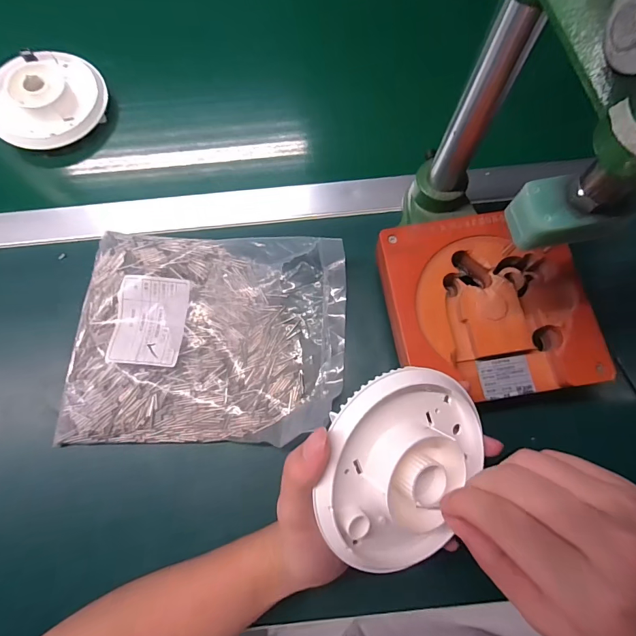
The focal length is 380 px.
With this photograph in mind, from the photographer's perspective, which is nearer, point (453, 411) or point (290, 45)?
point (453, 411)

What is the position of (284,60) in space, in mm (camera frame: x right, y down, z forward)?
(-41, -321, 472)

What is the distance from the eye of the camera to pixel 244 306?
14.16 inches

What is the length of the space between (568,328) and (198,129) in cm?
42.7

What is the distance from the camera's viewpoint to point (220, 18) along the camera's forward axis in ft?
1.69

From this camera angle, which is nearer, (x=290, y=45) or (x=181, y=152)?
(x=181, y=152)

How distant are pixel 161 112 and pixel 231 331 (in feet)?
0.98

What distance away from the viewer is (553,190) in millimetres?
205

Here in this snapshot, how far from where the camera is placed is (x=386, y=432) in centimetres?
23.3

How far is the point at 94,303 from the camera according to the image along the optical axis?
34.7 centimetres

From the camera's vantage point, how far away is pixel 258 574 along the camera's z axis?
0.811 ft

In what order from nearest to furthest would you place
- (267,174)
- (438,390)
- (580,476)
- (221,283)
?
1. (580,476)
2. (438,390)
3. (221,283)
4. (267,174)

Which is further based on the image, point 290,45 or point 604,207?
point 290,45

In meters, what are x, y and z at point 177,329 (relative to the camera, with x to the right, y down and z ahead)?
(-0.124, 0.010, 0.334)

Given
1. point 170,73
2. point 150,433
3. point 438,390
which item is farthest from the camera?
point 170,73

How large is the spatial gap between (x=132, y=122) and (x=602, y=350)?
1.732 feet

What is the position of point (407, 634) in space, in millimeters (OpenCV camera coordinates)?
(83, 295, 352)

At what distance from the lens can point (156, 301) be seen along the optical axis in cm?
33.9

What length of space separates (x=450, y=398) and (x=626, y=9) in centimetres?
20.3

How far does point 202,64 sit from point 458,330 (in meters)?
0.45

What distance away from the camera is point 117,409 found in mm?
320

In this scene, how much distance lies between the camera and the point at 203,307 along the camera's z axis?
1.137ft

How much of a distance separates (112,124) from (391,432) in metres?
0.46
